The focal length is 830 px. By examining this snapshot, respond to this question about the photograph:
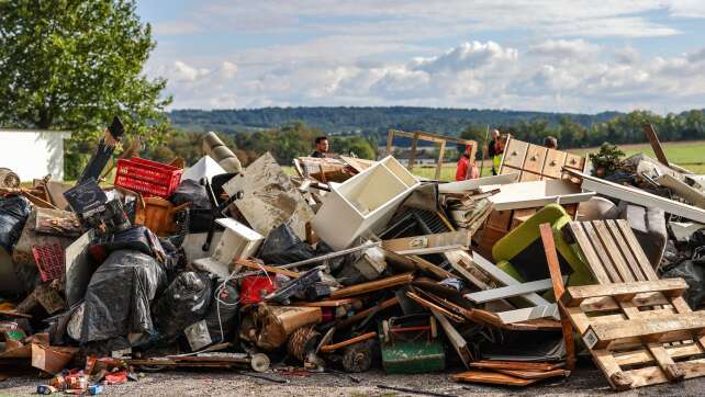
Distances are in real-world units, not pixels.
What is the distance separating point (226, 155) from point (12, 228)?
9.87 ft

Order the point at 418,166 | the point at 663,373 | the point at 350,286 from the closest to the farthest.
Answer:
the point at 663,373 < the point at 350,286 < the point at 418,166

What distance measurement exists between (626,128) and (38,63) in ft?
108

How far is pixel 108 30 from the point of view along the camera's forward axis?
35.9 meters

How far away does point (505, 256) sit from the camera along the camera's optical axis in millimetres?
7270

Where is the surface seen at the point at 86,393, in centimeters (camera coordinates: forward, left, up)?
(619, 199, -146)

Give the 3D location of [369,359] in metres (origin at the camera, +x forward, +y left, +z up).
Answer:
(6.71, -0.14, -1.31)

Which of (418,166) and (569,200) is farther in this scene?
(418,166)

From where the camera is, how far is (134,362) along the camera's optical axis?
6695mm

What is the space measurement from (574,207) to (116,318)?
444 centimetres

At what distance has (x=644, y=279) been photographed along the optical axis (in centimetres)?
676

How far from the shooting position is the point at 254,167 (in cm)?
846

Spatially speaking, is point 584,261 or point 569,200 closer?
point 584,261

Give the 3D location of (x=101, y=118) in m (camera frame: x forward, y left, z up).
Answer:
(37.03, 11.24, 3.57)

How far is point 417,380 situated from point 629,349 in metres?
1.61

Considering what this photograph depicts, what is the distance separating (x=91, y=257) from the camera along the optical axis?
287 inches

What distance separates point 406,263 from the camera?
7246 mm

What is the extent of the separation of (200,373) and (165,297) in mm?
762

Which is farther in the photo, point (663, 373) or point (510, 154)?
point (510, 154)

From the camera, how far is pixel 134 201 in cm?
829

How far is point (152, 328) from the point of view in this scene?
22.4 ft

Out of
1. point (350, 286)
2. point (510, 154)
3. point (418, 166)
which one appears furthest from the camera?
point (418, 166)

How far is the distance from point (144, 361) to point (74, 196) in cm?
167
